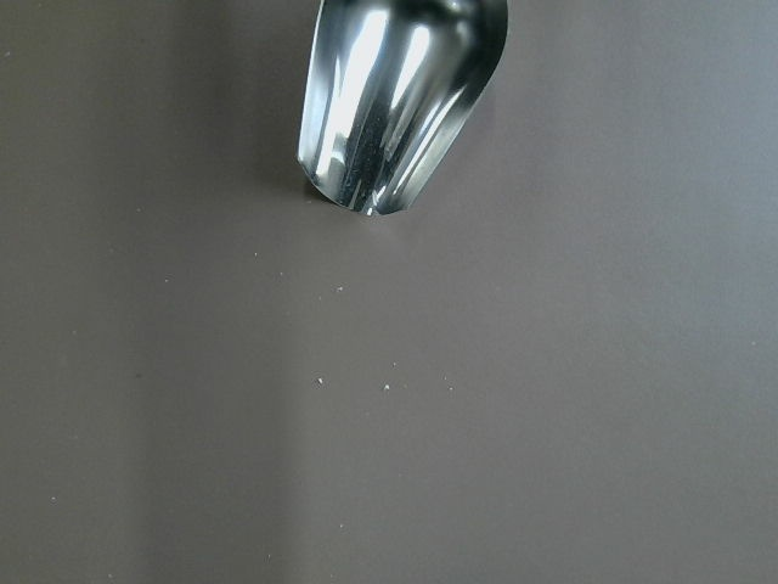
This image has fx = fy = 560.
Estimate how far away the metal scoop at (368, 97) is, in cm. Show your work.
Real span ≈ 8.6 cm
Endpoints: (306, 88), (470, 112)
Span in the image = sqrt((470 - 306)^2 + (112 - 88)^2) = 166 px
Distance from the camera = focal length * real span / span in the image = 560 * 8.6 / 166 = 29.0 cm
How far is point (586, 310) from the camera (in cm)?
33.3
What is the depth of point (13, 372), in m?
0.327
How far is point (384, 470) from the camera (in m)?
0.334
